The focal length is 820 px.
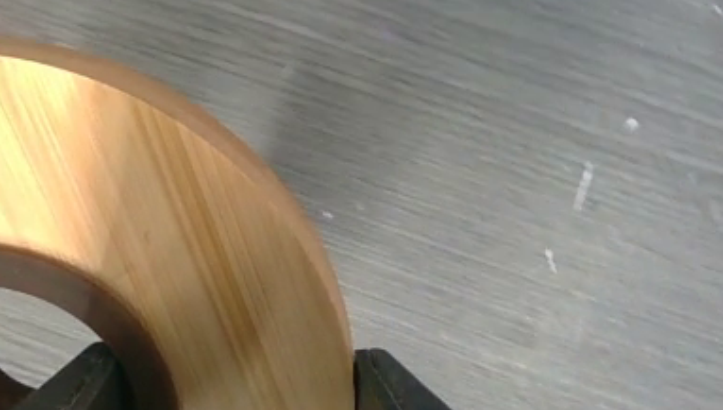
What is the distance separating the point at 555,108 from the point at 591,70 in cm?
1.6

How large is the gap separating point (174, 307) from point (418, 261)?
0.172 metres

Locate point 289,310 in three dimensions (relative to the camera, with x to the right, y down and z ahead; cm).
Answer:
(-1.1, 1.7, 12.7)

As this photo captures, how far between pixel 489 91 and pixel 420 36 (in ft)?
0.096

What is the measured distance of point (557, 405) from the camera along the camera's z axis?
11.79 inches

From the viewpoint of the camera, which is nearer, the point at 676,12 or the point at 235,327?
the point at 235,327

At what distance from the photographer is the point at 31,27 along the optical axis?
279mm

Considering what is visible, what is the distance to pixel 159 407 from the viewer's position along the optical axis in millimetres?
131

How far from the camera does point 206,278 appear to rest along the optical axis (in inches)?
4.90

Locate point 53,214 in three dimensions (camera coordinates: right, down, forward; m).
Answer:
(-0.047, 0.001, 0.120)

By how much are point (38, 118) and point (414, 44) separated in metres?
0.179

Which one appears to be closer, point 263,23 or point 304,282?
point 304,282

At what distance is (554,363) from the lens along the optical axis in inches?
11.68

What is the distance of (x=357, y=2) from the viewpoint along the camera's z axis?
276 millimetres

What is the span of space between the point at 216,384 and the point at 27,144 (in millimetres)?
48

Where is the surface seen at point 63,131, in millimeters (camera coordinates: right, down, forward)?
(-44, -11, 116)

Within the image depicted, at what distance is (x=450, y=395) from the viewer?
30.0 centimetres

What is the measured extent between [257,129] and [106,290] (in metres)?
0.164

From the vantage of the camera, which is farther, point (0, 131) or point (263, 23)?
point (263, 23)

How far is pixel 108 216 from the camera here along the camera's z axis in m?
0.120

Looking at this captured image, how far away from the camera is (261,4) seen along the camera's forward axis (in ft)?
0.906
